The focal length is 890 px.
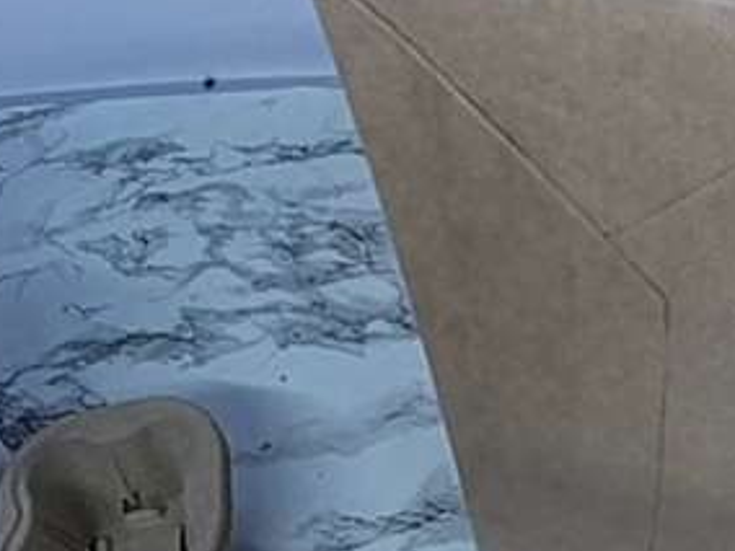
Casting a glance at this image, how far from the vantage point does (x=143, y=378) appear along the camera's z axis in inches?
18.26

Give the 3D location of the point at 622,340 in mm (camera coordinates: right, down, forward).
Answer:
(57, 14, 193)

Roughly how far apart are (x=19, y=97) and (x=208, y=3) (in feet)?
0.75

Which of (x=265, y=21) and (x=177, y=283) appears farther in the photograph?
(x=265, y=21)

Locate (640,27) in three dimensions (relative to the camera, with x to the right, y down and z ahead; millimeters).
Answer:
(44, -40, 135)

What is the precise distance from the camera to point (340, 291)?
47.5 centimetres

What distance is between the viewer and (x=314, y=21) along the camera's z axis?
623 mm

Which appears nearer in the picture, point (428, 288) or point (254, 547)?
point (428, 288)

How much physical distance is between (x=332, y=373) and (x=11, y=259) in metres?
0.27

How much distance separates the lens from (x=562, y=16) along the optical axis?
14.3 centimetres

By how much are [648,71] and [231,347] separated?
1.160 ft

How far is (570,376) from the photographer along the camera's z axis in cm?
21.6

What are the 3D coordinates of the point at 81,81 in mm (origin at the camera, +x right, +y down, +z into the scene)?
(-246, -172, 741)

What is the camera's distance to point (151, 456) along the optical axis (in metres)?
0.38

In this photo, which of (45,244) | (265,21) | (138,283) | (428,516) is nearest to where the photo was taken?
(428,516)

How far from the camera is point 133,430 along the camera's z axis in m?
0.38

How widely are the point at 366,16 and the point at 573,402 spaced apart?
4.36 inches

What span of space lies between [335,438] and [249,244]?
154mm

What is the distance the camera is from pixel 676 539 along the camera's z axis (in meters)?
0.24

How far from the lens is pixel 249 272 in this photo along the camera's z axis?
50.1 centimetres

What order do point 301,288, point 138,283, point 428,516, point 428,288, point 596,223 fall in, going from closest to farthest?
point 596,223, point 428,288, point 428,516, point 301,288, point 138,283

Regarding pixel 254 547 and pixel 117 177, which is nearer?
pixel 254 547

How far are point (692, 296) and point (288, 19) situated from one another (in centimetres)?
50.7
